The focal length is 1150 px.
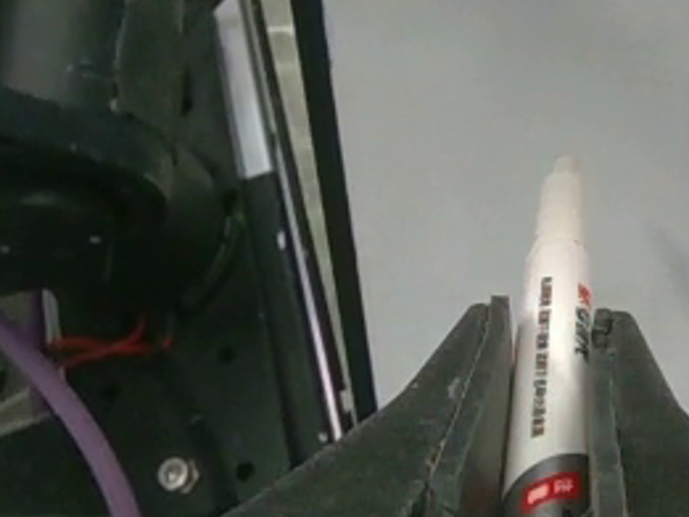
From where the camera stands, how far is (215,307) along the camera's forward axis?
408 mm

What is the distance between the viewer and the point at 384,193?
0.233 metres

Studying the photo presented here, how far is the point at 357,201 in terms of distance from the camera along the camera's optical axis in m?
0.237

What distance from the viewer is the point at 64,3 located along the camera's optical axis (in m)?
0.305

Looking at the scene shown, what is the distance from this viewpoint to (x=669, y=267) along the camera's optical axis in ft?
0.724

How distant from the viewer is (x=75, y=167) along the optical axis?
0.980 ft

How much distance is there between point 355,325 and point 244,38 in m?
0.217

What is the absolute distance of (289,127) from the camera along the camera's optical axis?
1.407 feet

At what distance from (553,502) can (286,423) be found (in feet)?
0.923

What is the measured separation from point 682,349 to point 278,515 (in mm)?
163

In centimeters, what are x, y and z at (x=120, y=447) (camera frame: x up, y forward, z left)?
(-6.0, 39.7, 6.9)

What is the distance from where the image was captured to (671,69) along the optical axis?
7.63 inches

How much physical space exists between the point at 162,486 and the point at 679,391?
0.645 feet

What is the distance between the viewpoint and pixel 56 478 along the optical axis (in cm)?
40.6

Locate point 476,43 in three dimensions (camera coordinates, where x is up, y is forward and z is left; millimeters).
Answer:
(39, 204, -24)

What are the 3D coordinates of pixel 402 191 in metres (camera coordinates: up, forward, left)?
(0.013, 0.231, -0.012)

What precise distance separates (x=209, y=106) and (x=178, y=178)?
3.01 inches
